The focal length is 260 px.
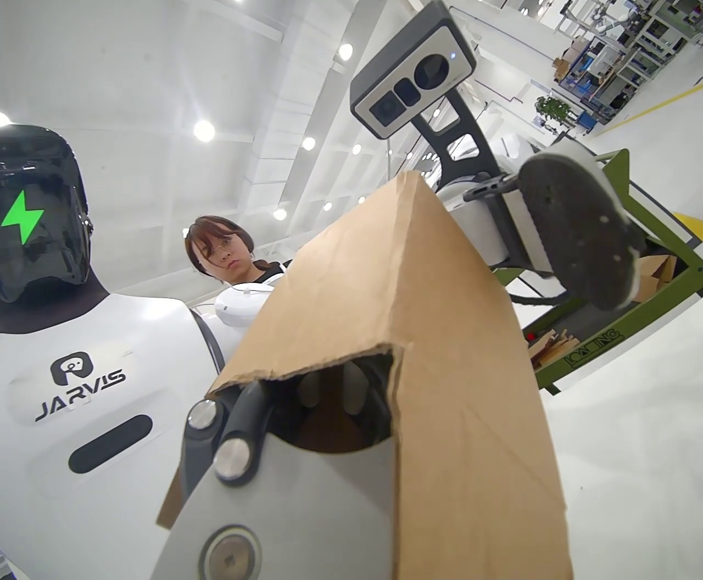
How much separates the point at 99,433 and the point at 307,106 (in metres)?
4.591

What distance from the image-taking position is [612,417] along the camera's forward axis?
325mm

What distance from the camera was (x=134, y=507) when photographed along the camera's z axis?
22.5 centimetres

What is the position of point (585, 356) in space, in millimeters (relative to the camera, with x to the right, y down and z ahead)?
(627, 196, 631)

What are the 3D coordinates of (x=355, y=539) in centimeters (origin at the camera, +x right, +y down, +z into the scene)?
(0.2, 4.8, 4.6)

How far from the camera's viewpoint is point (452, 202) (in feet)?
0.501

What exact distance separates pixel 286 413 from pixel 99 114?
413.6 cm

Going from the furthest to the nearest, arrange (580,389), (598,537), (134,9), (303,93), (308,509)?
(303,93) > (134,9) > (580,389) > (598,537) > (308,509)

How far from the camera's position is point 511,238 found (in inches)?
4.71

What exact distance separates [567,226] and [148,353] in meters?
0.358

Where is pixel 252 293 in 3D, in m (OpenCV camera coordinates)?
(-0.158, 0.022, 0.460)

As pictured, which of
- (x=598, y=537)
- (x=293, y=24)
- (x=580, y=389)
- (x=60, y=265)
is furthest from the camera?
(x=293, y=24)

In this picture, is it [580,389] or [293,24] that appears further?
[293,24]

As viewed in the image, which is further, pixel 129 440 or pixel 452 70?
pixel 129 440

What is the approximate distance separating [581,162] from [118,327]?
0.401 meters

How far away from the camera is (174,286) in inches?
170.78

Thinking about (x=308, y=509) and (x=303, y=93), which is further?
(x=303, y=93)

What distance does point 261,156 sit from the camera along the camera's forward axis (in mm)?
3982

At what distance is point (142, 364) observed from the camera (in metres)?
0.263

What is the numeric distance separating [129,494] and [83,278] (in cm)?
29.9

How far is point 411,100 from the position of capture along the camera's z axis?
0.147m

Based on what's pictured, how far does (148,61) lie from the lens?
2607 mm
